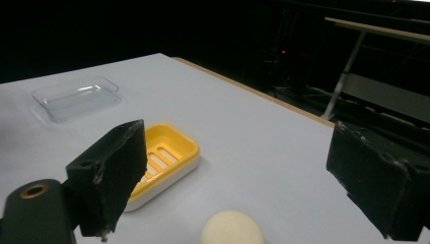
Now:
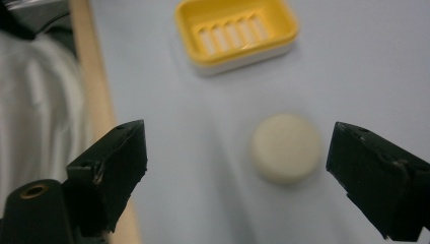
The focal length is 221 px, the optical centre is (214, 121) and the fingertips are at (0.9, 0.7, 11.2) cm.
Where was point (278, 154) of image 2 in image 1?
out of view
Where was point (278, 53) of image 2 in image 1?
[190, 169]
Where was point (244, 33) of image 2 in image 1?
[157, 163]
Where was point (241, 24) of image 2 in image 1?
[152, 158]
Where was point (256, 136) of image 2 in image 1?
[204, 236]
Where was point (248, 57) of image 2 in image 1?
[167, 179]
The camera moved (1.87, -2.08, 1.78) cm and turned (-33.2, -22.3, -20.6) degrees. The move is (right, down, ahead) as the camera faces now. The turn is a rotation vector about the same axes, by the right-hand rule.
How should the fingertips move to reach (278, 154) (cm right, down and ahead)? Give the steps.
Same point in image 1: out of view, so can't triangulate
Estimated depth ≈ 19.5 cm
Right of the camera = (x - centre x) · depth / focal length = (278 - 214) · 19.5 / 221 = 5.6 cm
Down from the camera = (y - centre y) · depth / focal length = (154 - 121) · 19.5 / 221 = 2.9 cm
Offset = (right, down, depth) - fingertips = (5.6, 2.9, 19.5) - (0.9, 0.7, 11.2) = (4.7, 2.2, 8.3) cm
Between the fingers? no
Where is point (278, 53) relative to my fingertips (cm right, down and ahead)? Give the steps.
Same point in image 1: (190, 169)
Lens distortion: small
Without the rotation = (190, 169) rotated by (33.2, 22.3, 20.6) degrees = (288, 41)
Shift in y = 41 - 53 = -12 px
Pixels from centre = 41 - 121 = -80 px
Depth = (focal length · move down - pixels from centre · move ahead) / shift = (221 · (-2.08) - (-80) · 1.78) / (-12) = (-459.68 - (-142.4)) / (-12) = -317.28 / (-12) = 26.4 cm
Right of the camera = (x - centre x) · depth / focal length = (278 - 214) · 26.4 / 221 = 7.6 cm
Down from the camera = (y - centre y) · depth / focal length = (53 - 121) · 26.4 / 221 = -8.1 cm
Offset = (right, down, depth) - fingertips = (7.6, -8.1, 26.4) - (0.9, 0.7, 11.2) = (6.7, -8.8, 15.2) cm
Between the fingers? no
